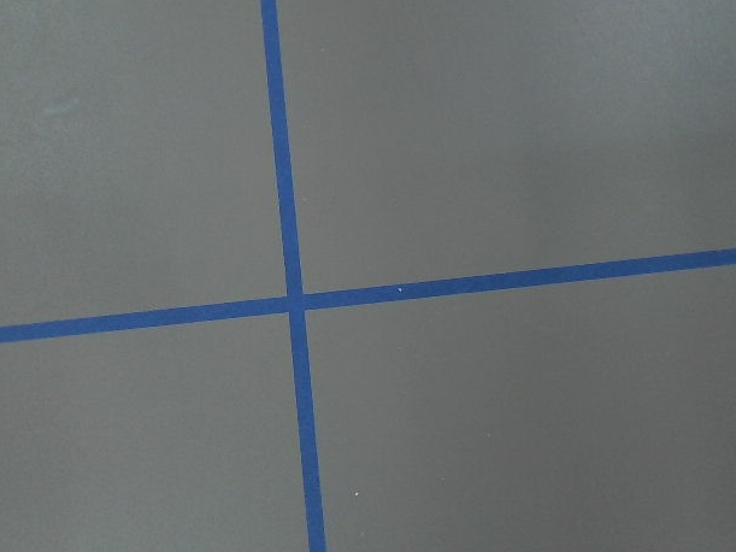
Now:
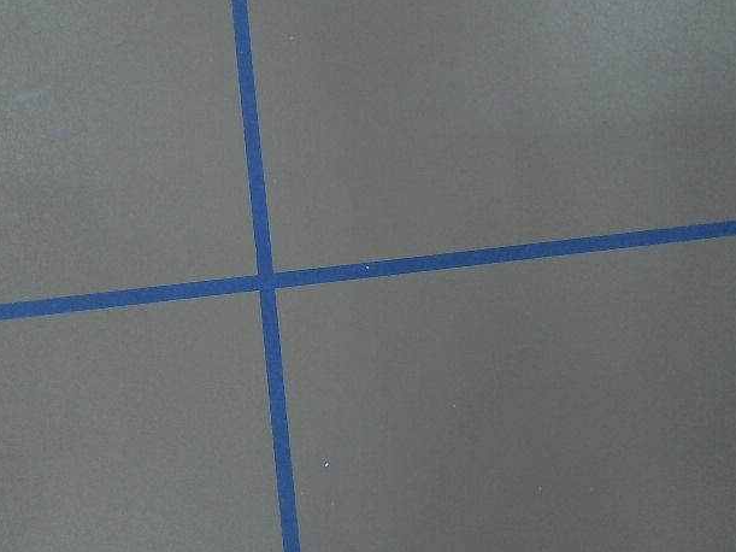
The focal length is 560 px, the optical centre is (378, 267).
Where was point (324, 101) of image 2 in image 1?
[356, 116]
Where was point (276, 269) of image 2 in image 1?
[305, 290]
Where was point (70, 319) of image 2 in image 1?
[97, 340]
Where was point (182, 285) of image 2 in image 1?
[210, 305]
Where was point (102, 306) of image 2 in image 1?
[130, 327]
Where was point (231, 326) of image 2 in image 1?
[260, 348]
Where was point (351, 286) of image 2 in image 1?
[382, 308]
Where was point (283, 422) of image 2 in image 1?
[312, 448]
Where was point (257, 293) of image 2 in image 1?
[286, 315]
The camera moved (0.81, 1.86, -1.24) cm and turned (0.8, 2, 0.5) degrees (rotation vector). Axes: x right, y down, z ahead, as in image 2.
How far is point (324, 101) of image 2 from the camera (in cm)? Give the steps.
Same point in image 1: (356, 116)
Lens distortion: small
Without the rotation = (356, 116) rotated by (-0.8, -2, -0.5) degrees = (335, 124)
Parallax in y = 124 - 101 = 23 px
Pixels from centre = 124 - 267 = -143 px
Depth = (focal length · move down - pixels from centre · move ahead) / parallax = (560 · 1.86 - (-143) · (-1.24)) / 23 = (1041.6 - 177.32) / 23 = 864.28 / 23 = 37.6 cm
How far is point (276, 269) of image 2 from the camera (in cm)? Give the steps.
Same point in image 1: (305, 290)
Lens distortion: small
Without the rotation = (305, 290) rotated by (-0.8, -2, -0.5) degrees = (285, 299)
Parallax in y = 299 - 269 = 30 px
Pixels from centre = 299 - 267 = 32 px
Depth = (focal length · move down - pixels from centre · move ahead) / parallax = (560 · 1.86 - 32 · (-1.24)) / 30 = (1041.6 - (-39.68)) / 30 = 1081.28 / 30 = 36.0 cm
